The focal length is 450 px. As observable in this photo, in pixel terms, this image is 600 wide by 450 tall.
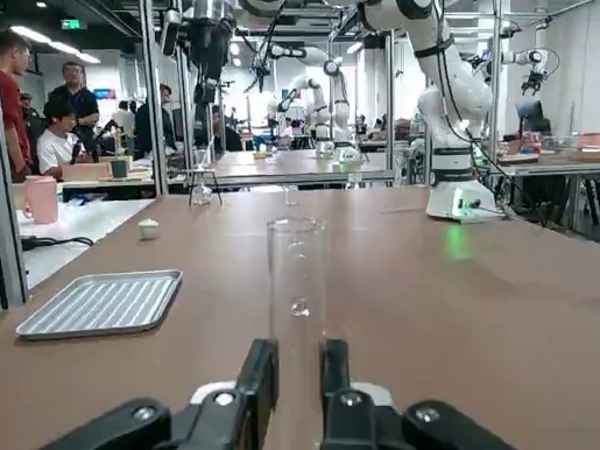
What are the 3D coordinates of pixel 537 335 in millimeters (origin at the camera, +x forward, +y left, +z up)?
(593, -321, -149)

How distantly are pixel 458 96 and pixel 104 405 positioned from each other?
42.36 inches

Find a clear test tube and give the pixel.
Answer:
[297, 268]

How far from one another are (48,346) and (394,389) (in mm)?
463

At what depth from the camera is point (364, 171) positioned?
269.3 cm

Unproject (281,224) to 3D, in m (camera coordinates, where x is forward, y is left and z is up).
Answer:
(0.148, 0.006, 0.000)

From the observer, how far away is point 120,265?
98.4cm

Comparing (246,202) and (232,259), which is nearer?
(232,259)

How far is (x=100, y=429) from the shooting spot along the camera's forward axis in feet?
0.330

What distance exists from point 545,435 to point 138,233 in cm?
111.8

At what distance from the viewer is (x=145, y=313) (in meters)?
0.714

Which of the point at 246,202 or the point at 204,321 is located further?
the point at 246,202

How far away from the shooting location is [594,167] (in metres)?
2.785

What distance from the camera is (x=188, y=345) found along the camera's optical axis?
61.2cm

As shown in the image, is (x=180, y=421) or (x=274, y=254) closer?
(x=180, y=421)

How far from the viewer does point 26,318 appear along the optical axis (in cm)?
72.0

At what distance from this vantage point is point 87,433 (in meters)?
0.099

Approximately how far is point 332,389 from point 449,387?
16.71 inches
